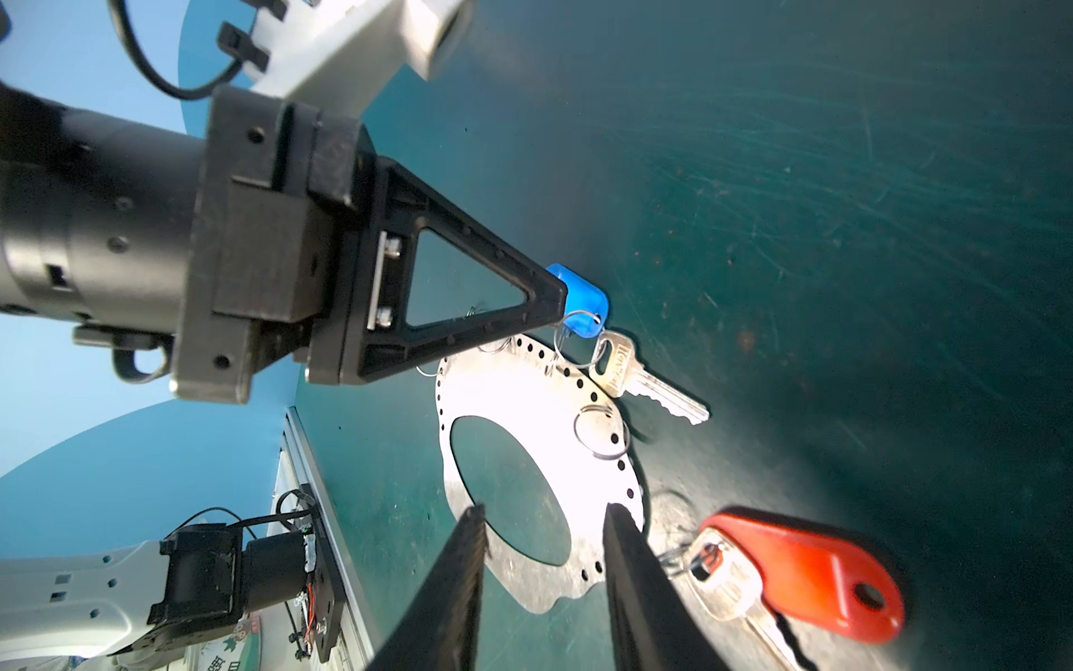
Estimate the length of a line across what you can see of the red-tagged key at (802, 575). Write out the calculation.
True size: about 2.4 cm
Edges: (788, 615), (817, 534)
Size in pixels = sqrt((817 - 788)^2 + (615 - 534)^2) = 86 px
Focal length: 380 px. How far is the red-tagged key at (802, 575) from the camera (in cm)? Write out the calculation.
Distance from the camera = focal length * true size / size in pixels = 380 * 2.4 / 86 = 10.6 cm
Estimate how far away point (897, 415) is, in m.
0.10
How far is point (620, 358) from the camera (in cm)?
15.8
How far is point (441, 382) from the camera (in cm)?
26.6
